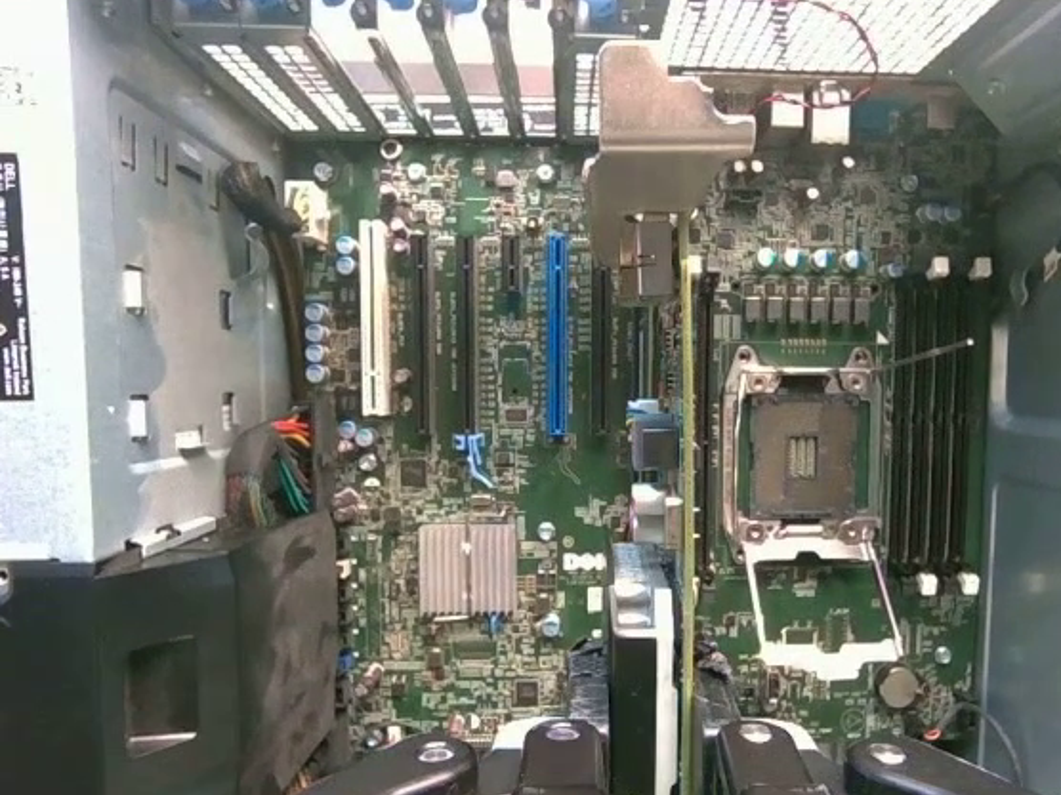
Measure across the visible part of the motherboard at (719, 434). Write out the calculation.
Actual size: about 30.3 cm
Endpoints: (341, 460), (981, 417)
Size in the image = sqrt((981 - 341)^2 + (460 - 417)^2) = 641 px
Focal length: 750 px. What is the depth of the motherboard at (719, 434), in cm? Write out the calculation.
Distance = focal length * actual size / size in the image = 750 * 30.3 / 641 = 35.5 cm
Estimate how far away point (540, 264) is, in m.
0.34
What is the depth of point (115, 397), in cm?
21.3
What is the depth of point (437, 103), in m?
0.30
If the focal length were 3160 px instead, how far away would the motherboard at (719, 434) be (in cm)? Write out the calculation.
Distance = focal length * actual size / size in the image = 3160 * 30.3 / 641 = 149.4 cm
